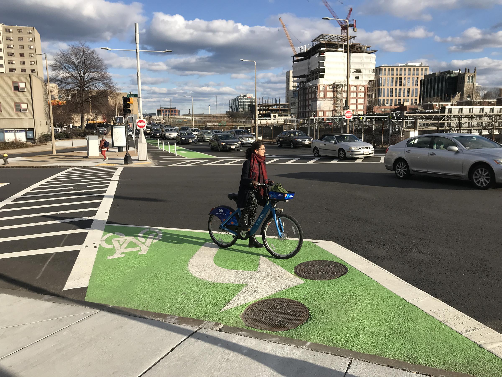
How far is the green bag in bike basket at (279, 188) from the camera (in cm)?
578.1
